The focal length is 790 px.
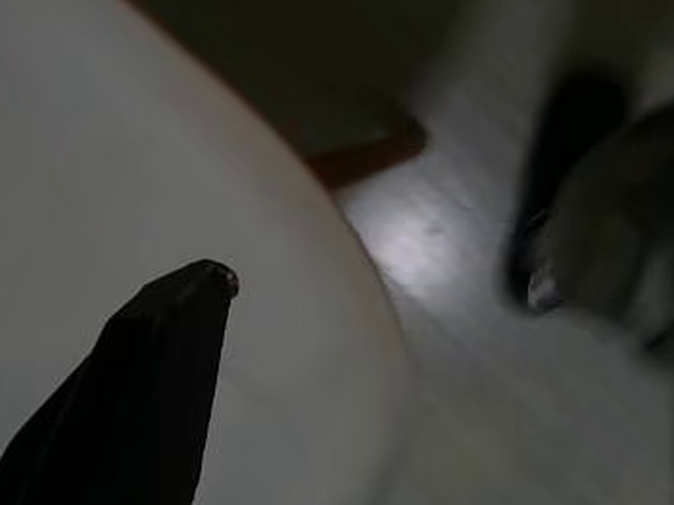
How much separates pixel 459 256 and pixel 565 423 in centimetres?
16.4

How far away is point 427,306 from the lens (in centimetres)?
63.8

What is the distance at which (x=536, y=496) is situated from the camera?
0.653m

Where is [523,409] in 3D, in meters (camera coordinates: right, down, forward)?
(0.153, 0.129, 0.636)

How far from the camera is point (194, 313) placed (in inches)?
3.82

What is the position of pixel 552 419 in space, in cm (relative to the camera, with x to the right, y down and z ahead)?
(17.6, 13.6, 63.4)

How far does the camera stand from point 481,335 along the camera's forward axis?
630 mm

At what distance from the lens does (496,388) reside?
2.085ft

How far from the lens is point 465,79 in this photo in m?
0.568

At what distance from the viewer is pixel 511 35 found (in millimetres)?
552

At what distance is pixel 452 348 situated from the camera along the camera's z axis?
63.6cm

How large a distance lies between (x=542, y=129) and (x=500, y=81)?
49mm

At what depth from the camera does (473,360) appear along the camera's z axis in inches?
24.98

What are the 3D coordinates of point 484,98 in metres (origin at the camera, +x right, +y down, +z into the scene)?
(0.110, -0.114, 0.569)
